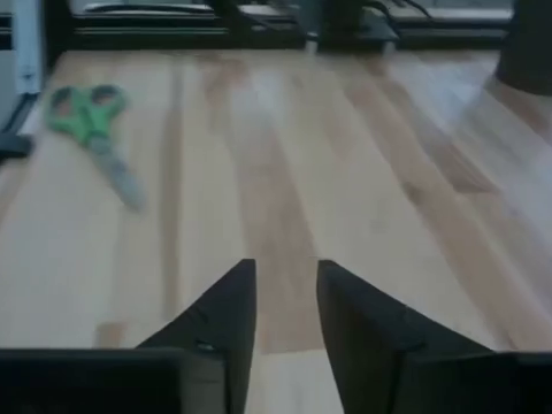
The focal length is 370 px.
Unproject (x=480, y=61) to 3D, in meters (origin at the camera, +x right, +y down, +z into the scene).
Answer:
(0.275, -0.197, 0.521)

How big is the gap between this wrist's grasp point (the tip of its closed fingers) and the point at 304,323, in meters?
0.12

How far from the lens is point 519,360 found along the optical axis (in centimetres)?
3.8

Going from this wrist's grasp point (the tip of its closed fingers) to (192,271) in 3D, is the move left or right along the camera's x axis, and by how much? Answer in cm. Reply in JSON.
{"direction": "left", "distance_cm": 5.6}

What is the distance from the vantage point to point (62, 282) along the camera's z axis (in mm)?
216

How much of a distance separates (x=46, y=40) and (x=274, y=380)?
422mm

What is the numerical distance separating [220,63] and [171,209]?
0.25m

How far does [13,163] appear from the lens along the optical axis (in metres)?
0.29

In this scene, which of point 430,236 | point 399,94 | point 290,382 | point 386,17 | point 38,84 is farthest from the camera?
point 386,17

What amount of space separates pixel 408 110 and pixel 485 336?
0.26m

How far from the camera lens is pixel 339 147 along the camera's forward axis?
13.56 inches

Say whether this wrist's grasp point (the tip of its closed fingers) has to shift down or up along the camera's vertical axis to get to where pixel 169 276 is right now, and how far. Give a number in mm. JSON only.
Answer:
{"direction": "down", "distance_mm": 24}

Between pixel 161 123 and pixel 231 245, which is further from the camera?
pixel 161 123

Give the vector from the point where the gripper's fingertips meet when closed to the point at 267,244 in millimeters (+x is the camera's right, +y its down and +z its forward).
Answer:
(-10, 6, 144)

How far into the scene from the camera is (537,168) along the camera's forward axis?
0.35m

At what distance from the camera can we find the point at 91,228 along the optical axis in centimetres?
24.8

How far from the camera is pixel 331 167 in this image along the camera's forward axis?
1.057 feet

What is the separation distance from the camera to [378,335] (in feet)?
0.22

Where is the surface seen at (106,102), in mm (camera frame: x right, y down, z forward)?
(-168, -103, 360)

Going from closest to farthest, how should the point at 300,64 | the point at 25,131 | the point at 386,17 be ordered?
the point at 25,131, the point at 300,64, the point at 386,17

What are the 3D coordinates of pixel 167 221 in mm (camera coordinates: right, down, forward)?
(-77, 10, 259)

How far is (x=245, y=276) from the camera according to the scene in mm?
91

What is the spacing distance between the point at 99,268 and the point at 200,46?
1.146 ft

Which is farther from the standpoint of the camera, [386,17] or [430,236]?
[386,17]

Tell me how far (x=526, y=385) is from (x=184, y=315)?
0.05 m

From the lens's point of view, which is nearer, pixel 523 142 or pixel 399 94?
pixel 523 142

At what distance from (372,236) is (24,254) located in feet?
0.76
